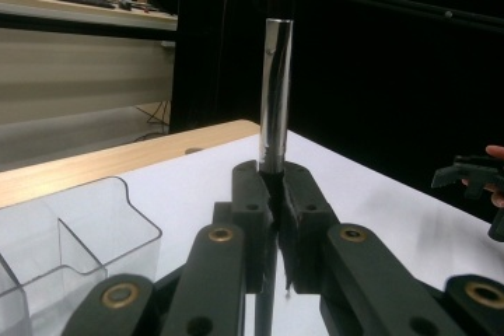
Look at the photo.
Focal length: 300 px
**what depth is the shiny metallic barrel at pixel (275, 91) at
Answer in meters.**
0.086

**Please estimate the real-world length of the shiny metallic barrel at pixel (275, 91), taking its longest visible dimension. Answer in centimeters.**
4.3

